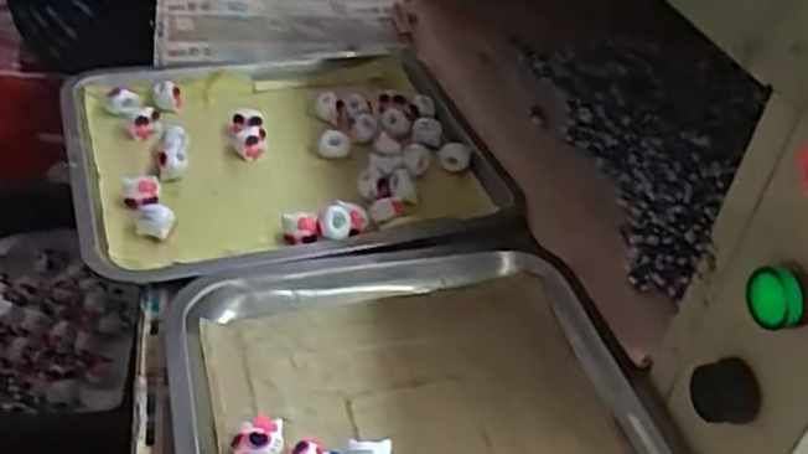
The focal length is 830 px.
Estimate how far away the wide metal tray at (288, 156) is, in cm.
65.4
